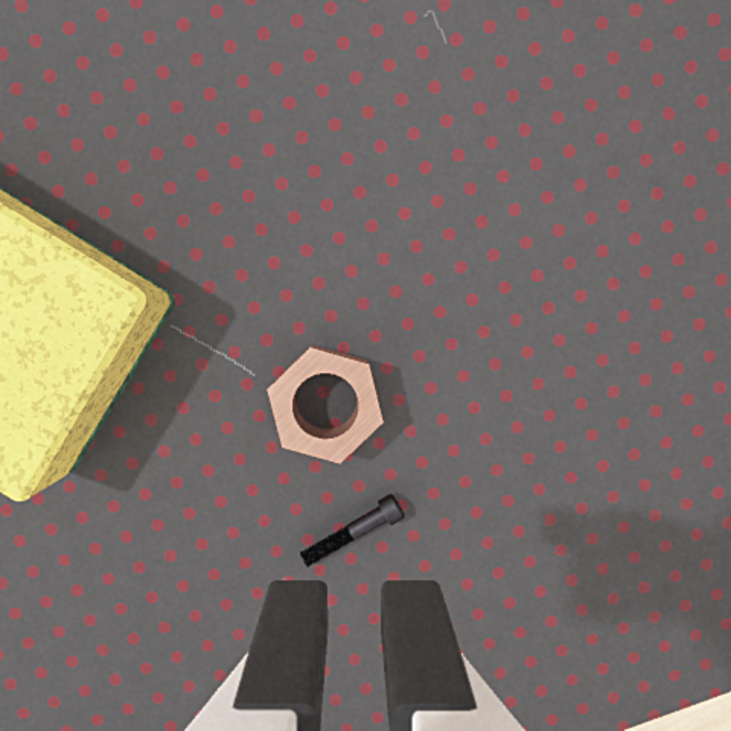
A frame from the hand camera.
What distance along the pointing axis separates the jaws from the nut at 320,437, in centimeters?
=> 9.6 centimeters
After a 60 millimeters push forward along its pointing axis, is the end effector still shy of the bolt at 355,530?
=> yes
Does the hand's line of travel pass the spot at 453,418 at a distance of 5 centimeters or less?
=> yes
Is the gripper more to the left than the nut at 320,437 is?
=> no
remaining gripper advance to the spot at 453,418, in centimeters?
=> 11.3 centimeters
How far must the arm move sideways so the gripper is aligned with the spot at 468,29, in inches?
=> 1.4 inches to the right
